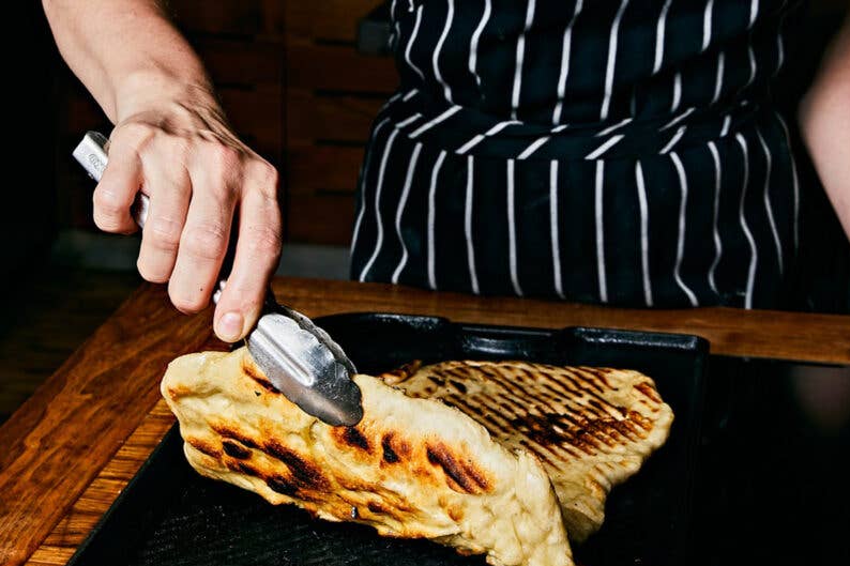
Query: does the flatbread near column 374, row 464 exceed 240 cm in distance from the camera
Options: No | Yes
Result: No
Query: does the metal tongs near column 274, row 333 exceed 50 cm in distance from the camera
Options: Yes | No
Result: Yes
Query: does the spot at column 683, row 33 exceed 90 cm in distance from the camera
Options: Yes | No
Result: Yes
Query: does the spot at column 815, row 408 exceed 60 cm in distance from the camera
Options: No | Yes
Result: Yes
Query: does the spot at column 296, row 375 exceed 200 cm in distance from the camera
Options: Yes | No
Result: No
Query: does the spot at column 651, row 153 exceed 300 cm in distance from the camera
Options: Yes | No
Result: No
